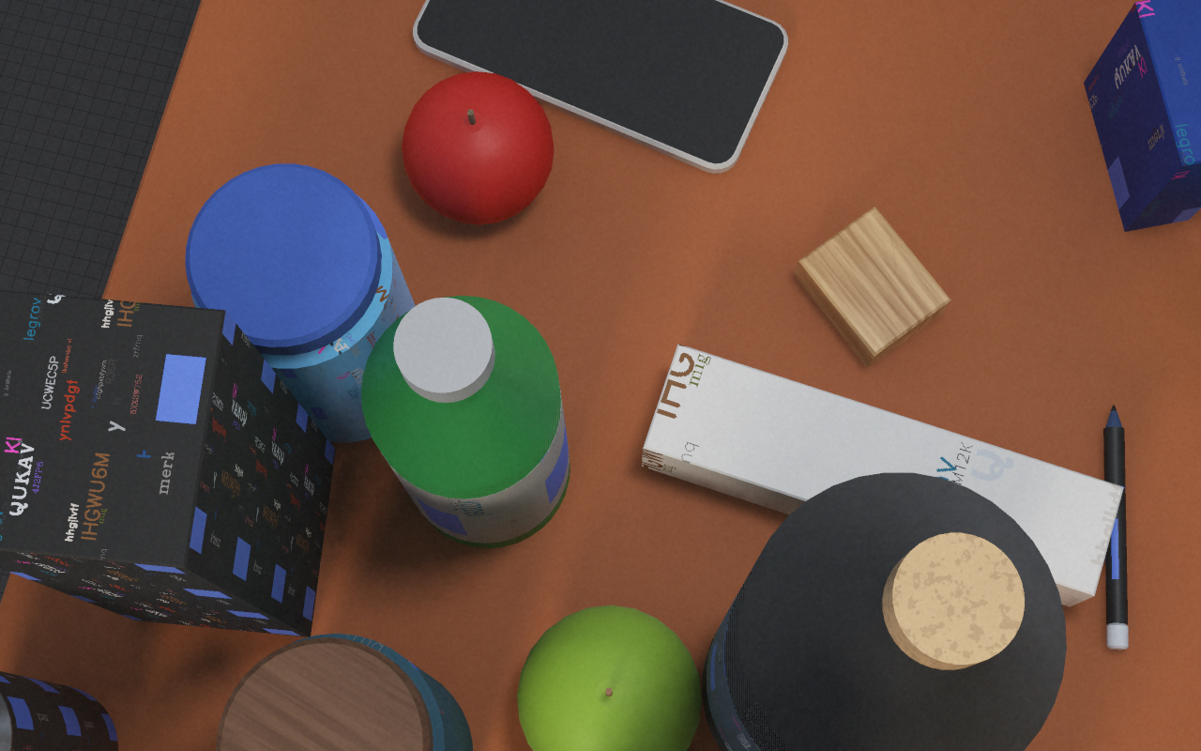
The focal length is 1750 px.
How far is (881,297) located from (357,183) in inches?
9.00

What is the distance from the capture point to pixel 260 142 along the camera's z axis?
0.757 metres

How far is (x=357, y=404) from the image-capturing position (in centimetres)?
66.4

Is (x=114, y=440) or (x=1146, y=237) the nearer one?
(x=114, y=440)

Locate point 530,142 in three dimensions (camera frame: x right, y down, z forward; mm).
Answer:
(-28, -94, 704)

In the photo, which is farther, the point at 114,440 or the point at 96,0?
the point at 96,0

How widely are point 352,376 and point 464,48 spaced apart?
195 mm

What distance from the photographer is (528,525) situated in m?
0.688

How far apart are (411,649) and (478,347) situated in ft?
0.705

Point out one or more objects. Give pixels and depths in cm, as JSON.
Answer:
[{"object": "box", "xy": [1151, 112], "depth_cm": 68.8}]

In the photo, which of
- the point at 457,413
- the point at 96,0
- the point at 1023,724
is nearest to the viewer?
the point at 1023,724

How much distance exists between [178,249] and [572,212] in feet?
0.555

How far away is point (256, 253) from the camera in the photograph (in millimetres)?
587

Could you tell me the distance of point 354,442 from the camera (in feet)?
2.379

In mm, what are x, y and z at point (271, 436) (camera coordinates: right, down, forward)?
(-113, 21, 599)

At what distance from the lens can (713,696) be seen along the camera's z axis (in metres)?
0.625

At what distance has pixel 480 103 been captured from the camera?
70.0cm

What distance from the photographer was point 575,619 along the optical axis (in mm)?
659
